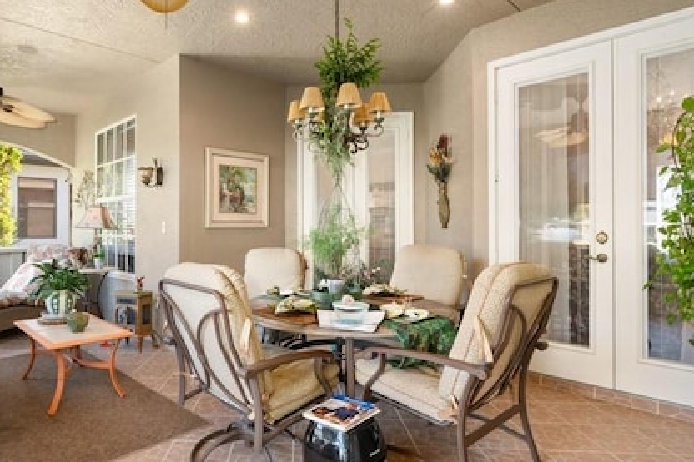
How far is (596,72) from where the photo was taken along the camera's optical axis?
3.36 metres

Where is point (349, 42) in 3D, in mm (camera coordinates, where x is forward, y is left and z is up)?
(2896, 7, 1271)

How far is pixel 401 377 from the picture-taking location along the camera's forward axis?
2.23 metres

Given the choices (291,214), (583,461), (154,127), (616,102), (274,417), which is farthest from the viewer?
(291,214)

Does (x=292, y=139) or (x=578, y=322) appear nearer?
(x=578, y=322)

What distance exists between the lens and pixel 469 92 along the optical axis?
13.2 ft

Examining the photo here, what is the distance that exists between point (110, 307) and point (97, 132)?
98.6 inches

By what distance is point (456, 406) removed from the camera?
2.00 metres

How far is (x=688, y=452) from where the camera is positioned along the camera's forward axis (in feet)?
8.87

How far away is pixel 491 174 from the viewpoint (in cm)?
382

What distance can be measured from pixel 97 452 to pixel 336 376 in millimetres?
1368

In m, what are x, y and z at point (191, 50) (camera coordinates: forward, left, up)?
(3.98, 1.55, 1.77)

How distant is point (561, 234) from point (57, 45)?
4.66 metres

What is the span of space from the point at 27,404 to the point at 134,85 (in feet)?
11.8

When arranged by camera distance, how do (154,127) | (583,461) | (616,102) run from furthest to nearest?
(154,127), (616,102), (583,461)

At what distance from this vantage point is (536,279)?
210cm

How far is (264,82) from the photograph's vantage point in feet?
16.1

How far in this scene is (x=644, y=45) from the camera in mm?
3191

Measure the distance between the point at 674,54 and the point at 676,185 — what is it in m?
0.97

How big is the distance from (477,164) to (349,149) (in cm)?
133

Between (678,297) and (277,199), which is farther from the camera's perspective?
(277,199)

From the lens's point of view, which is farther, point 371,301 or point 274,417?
point 371,301

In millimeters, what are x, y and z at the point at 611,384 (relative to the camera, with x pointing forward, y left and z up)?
(3354, -1769, -1049)
